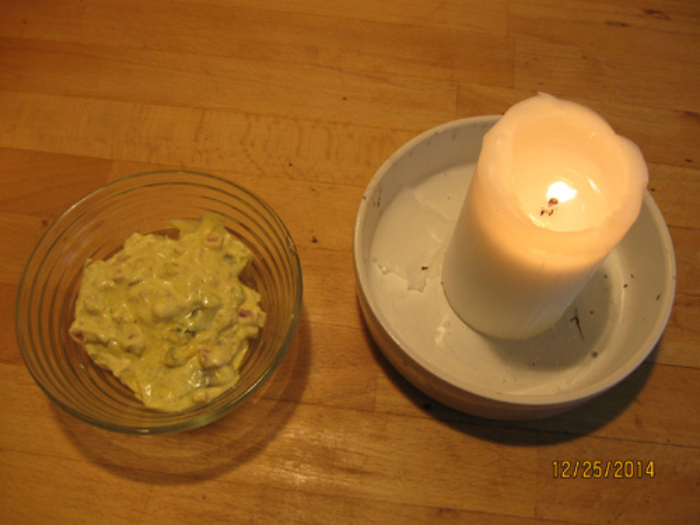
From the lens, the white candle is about 44.7 centimeters away.
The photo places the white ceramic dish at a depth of 48.6 centimeters.
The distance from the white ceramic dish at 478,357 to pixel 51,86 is 31.8 centimeters.
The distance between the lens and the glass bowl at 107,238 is 51.3 centimeters.
